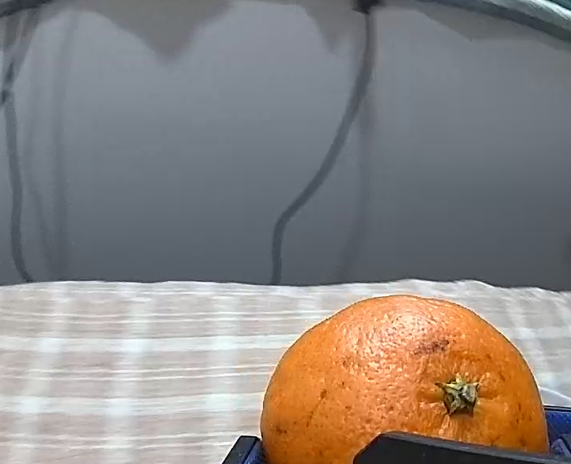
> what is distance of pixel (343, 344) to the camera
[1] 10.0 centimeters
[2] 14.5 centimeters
1
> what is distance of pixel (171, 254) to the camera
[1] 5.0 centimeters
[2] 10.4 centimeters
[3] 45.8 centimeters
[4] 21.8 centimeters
3
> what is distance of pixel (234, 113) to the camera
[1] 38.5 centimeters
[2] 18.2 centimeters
1
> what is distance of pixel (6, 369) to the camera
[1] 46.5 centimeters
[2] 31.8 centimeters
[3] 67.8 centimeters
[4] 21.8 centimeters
4
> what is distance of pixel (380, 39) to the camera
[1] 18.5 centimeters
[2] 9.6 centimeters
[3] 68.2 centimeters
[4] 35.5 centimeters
4
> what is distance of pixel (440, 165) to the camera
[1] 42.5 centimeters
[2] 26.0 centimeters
1
